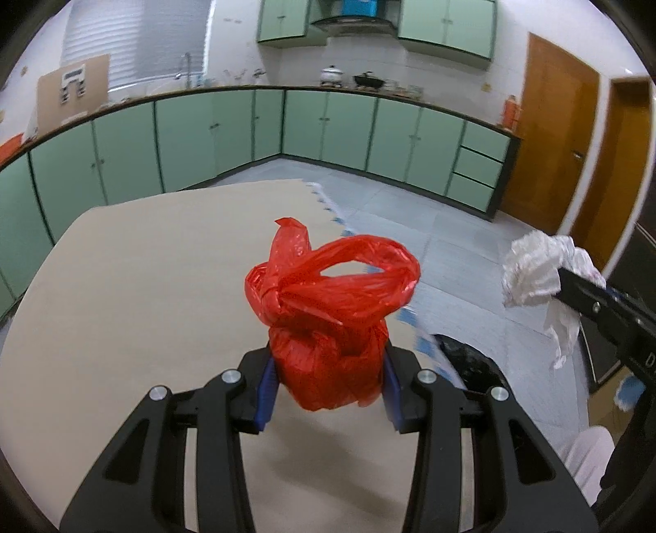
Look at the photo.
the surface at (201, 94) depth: 126.7cm.
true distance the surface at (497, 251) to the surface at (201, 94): 228.8cm.
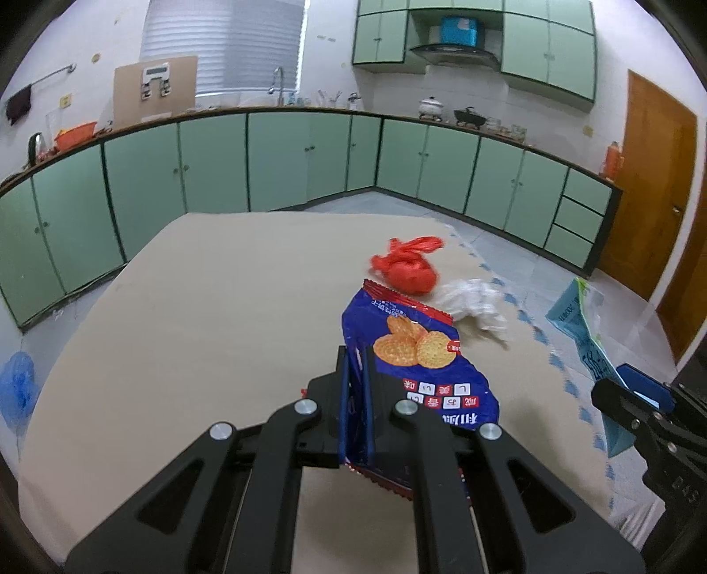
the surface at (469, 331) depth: 26.9cm.
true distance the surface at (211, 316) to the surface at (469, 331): 27.1cm.
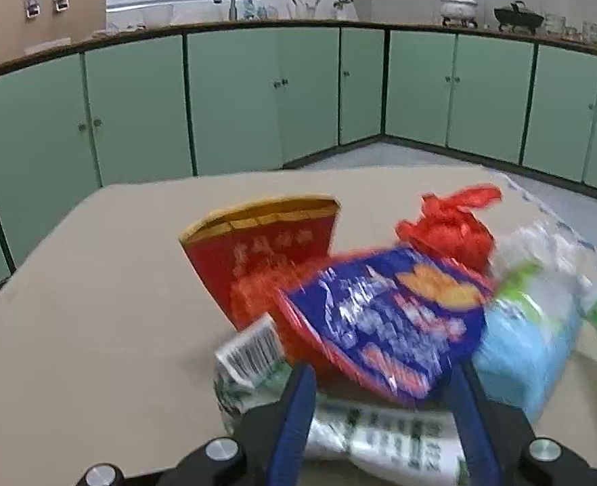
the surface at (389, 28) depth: 227.9cm.
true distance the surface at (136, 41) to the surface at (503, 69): 176.2cm.
